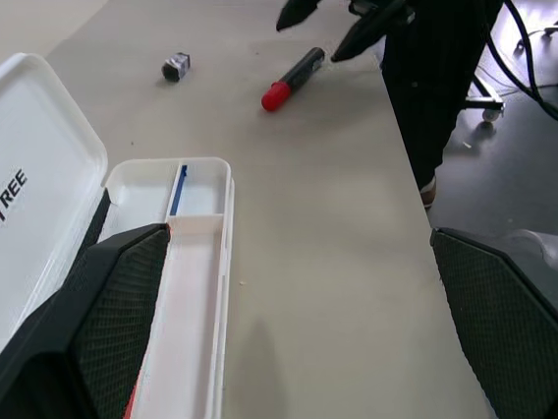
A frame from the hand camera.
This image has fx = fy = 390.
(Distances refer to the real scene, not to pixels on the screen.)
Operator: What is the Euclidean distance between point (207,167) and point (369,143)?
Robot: 13.8 cm
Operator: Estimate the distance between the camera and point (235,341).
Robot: 19.2 cm
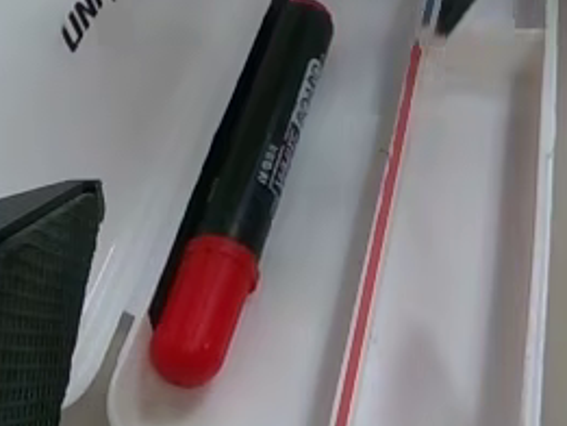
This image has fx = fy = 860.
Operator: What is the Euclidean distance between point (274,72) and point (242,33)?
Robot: 4.2 cm
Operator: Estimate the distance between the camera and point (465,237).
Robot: 21.3 cm
